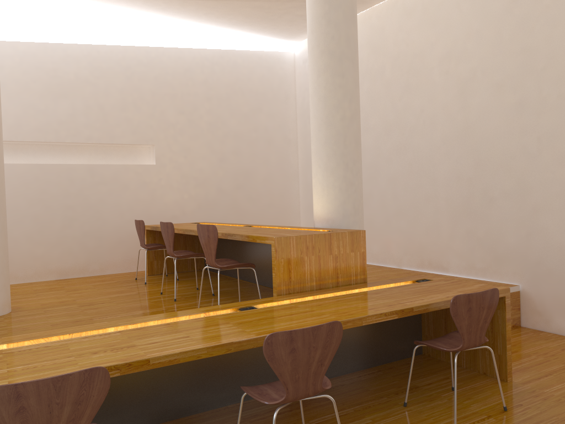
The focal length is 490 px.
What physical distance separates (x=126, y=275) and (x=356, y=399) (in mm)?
3831

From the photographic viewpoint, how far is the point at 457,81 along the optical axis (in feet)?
16.2

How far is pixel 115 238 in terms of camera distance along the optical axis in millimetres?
6186

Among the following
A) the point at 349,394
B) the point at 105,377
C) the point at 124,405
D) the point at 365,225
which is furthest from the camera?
the point at 365,225

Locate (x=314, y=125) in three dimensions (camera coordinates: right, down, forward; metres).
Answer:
(0.27, -0.72, 4.10)

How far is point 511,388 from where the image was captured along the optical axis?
9.96 ft

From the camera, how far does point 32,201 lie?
225 inches

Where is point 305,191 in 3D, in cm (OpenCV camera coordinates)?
(35, -31, 744)

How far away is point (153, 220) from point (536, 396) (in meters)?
4.87

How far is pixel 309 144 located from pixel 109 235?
10.2ft

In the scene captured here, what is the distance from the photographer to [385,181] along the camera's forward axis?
5915 millimetres

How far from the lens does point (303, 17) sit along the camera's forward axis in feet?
20.7

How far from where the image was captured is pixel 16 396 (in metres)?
1.48

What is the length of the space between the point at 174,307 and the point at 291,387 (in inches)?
87.6

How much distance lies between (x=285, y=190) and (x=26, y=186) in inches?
138

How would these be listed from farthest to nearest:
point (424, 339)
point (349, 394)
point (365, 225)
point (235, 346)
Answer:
point (365, 225) > point (424, 339) > point (349, 394) > point (235, 346)

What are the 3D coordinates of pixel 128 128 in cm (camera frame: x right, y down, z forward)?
(-197, -107, 627)

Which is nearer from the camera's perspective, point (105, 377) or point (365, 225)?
point (105, 377)

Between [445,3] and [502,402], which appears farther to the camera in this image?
[445,3]

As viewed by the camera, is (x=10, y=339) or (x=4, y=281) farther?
(x=4, y=281)

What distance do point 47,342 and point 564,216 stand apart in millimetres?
3924

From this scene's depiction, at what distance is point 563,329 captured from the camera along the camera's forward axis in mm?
4124

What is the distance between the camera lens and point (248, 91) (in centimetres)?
713
